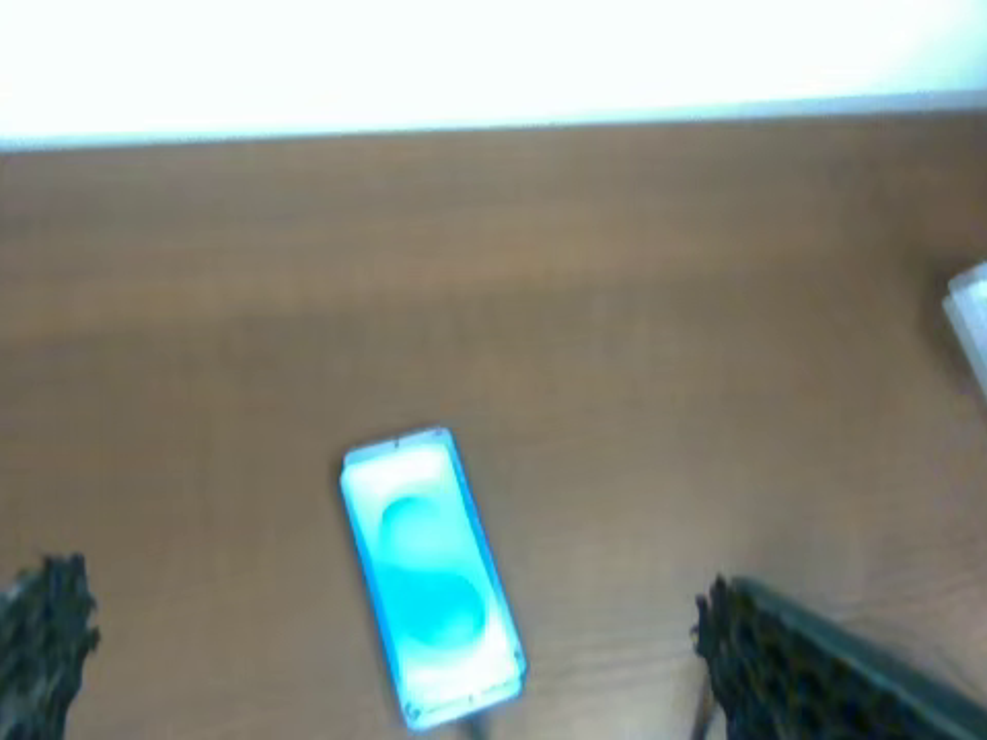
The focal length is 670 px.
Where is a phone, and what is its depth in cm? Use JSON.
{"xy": [455, 656], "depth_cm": 38.4}
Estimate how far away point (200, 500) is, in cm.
39.7
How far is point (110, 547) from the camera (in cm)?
38.0
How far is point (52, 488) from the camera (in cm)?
38.5
